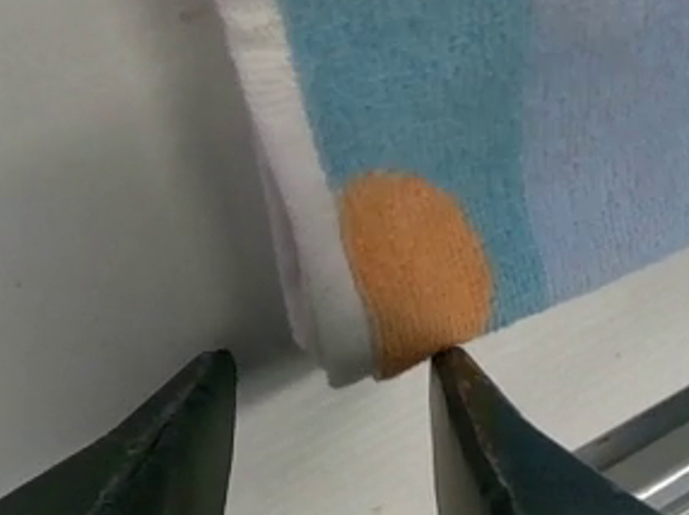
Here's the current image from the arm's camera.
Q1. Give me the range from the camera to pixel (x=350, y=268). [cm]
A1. 14 centimeters

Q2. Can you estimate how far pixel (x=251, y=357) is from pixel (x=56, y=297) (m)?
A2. 0.03 meters

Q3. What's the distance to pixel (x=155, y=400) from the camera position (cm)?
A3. 12 centimeters

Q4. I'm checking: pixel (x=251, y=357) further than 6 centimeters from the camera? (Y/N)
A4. Y

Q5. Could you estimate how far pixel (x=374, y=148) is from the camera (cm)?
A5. 13 centimeters

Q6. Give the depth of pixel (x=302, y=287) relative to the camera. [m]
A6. 0.14 meters

